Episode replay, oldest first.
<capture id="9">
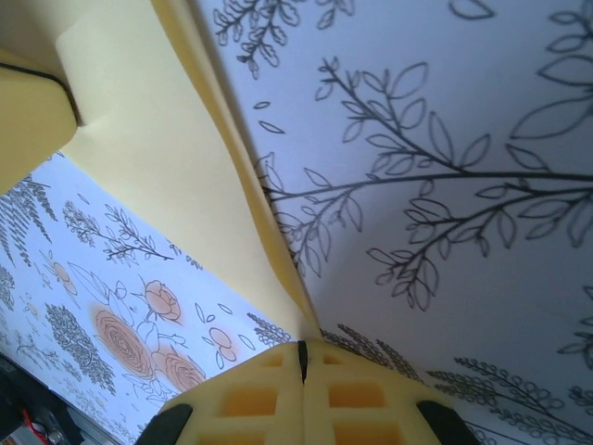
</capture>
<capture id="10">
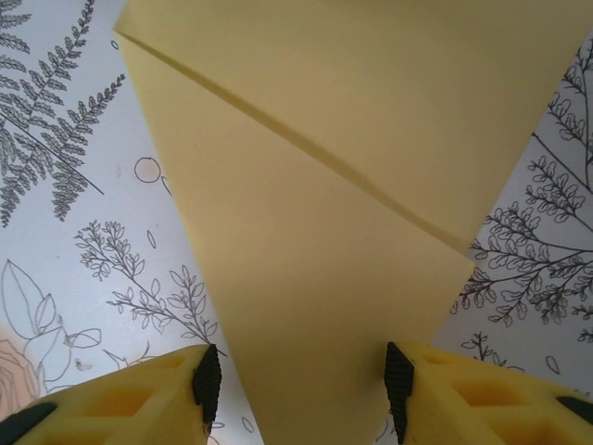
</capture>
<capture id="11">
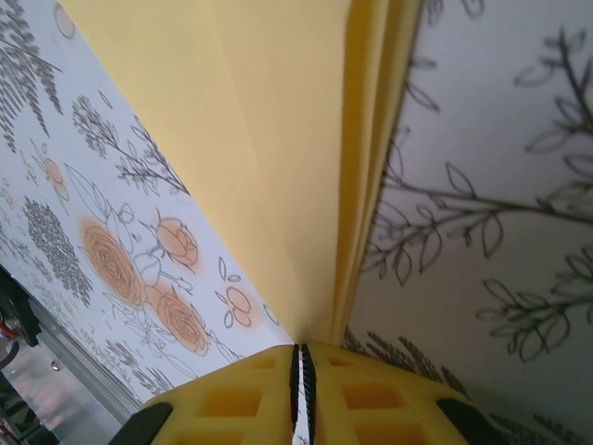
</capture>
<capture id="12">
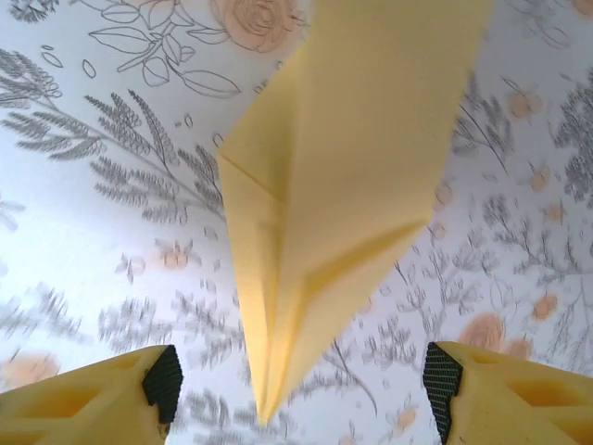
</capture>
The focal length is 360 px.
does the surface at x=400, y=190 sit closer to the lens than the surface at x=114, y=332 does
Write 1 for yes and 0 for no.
0
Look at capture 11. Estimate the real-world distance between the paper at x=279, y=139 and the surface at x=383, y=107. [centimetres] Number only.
2.2
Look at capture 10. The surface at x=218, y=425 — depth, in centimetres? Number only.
11.0
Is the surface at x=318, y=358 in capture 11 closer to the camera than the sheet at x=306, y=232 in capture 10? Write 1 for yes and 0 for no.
1
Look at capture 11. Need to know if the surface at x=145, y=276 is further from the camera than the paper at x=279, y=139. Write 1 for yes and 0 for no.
1
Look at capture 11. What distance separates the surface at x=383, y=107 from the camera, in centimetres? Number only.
5.5
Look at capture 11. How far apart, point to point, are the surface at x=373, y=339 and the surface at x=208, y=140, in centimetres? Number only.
5.7
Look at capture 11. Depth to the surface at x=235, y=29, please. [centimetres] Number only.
6.5
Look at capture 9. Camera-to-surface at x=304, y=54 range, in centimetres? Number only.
6.0
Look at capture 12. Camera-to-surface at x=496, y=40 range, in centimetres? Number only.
16.8
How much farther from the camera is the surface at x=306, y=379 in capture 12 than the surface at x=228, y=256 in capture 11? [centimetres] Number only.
9.0
